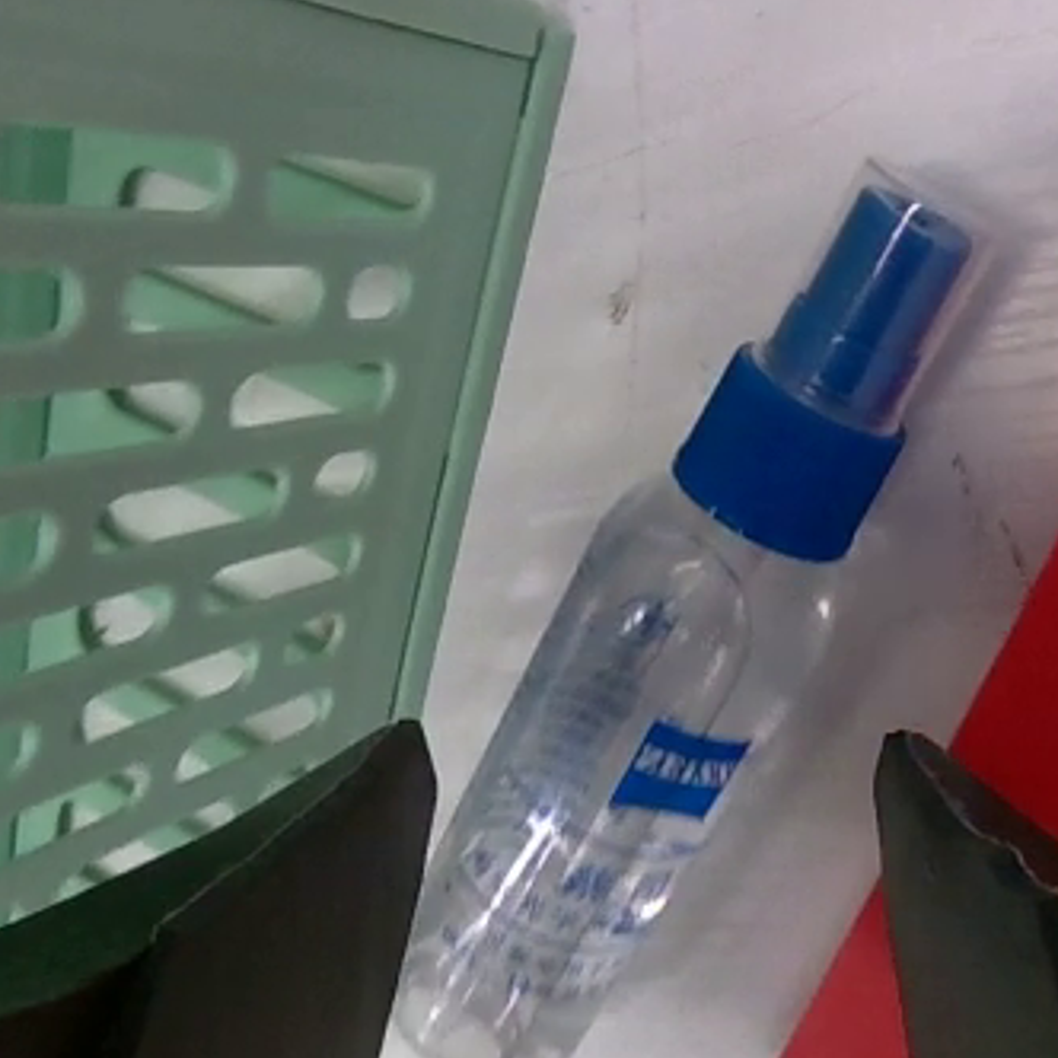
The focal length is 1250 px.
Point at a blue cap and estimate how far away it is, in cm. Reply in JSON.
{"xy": [785, 460], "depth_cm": 13.4}
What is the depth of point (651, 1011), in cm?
19.0
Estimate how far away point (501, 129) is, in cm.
15.1
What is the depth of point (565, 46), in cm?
15.5
